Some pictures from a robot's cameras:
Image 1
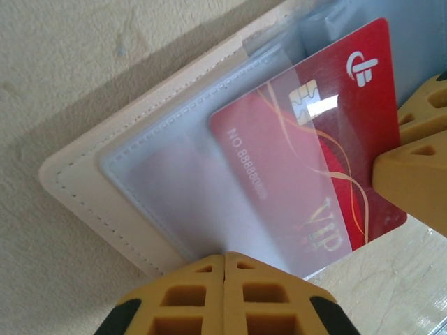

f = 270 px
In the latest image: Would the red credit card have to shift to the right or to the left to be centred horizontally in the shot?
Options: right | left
left
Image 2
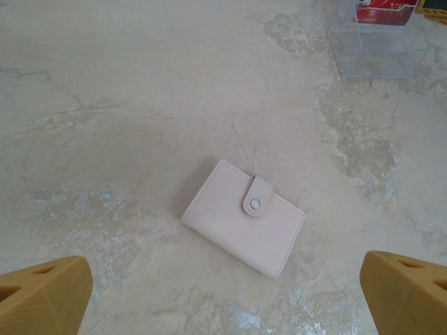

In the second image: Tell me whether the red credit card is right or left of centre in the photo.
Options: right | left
right
